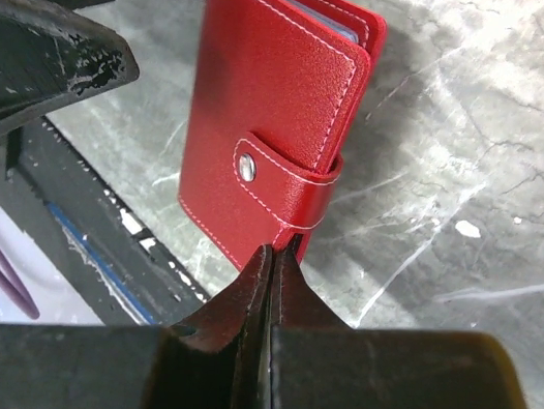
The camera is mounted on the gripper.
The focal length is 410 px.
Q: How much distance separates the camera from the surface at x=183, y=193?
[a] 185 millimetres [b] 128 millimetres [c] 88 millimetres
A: a
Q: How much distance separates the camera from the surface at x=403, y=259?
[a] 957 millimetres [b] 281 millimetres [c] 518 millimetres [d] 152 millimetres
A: d
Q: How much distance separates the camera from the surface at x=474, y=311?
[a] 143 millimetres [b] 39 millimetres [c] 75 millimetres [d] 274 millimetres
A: a
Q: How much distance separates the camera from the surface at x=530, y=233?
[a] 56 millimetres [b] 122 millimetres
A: b
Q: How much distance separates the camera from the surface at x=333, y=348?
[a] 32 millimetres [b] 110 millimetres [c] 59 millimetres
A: a
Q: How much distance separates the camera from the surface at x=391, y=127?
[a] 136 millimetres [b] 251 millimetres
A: a
